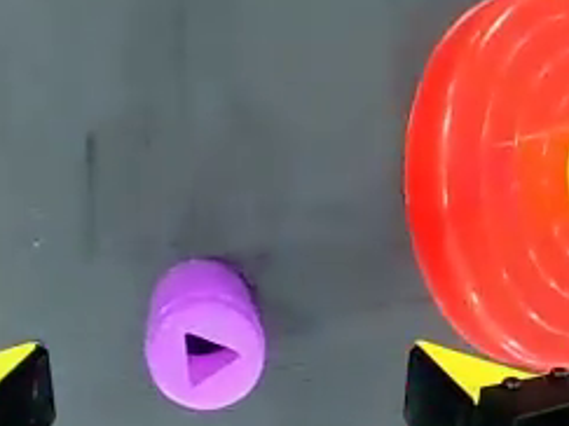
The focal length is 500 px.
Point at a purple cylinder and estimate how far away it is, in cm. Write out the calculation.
Position in the image: (204, 333)
Endpoints: (146, 335), (265, 335)
Apparent span = 265 - 146 = 119 px
Actual span ≈ 2.9 cm
Depth = focal length · actual span / apparent span = 500 · 2.9 / 119 = 12.2 cm
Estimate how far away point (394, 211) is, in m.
0.176
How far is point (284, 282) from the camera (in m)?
0.173
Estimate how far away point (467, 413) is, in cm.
8.2
